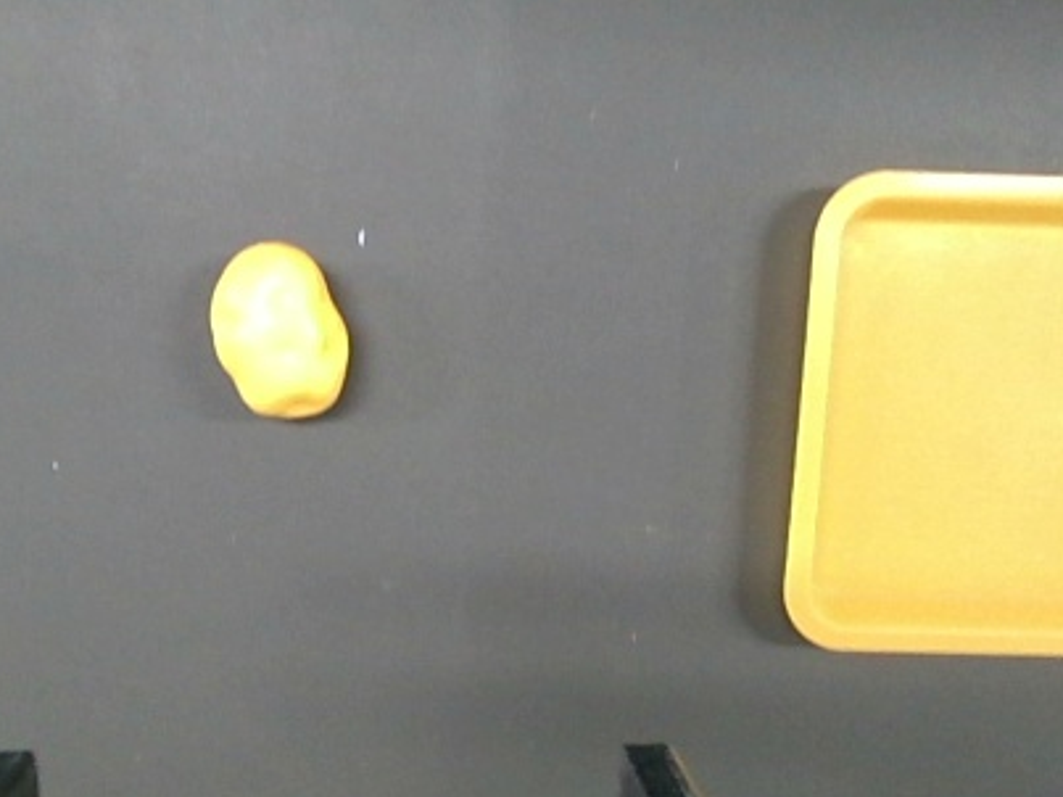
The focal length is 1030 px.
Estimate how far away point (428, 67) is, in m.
0.555
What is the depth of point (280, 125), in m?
0.560
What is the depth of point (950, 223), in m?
0.560
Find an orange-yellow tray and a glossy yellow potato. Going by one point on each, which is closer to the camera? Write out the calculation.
Orange-yellow tray: at (1014, 452), depth ≈ 57.6 cm
Glossy yellow potato: at (280, 339), depth ≈ 52.3 cm
Depths: 52.3 < 57.6
Closer to the camera: glossy yellow potato
